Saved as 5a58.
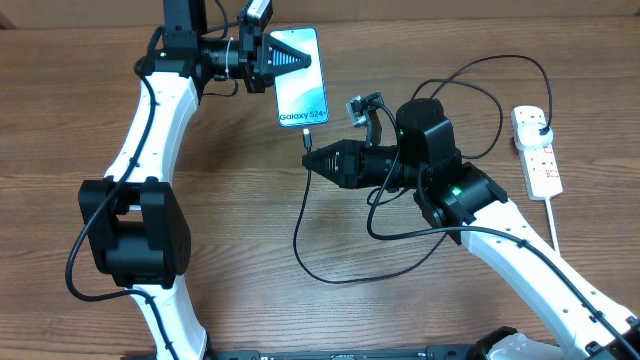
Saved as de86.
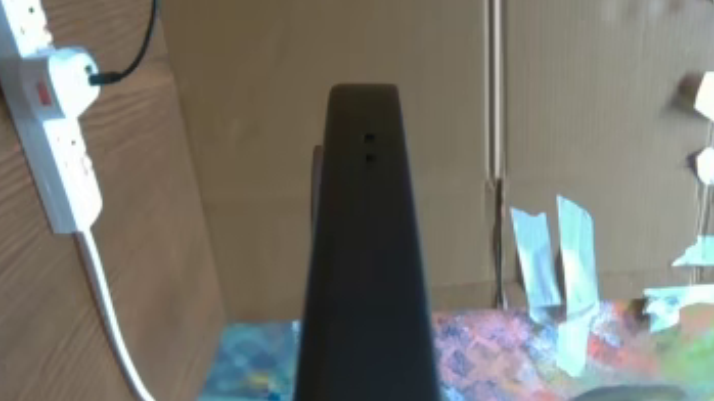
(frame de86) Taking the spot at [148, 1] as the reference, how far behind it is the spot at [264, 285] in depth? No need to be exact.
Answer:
21 cm
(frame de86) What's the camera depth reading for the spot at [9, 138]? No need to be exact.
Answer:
53 cm
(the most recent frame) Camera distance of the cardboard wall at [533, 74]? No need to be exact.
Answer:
93 cm
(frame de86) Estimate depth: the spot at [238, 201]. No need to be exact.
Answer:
101 cm
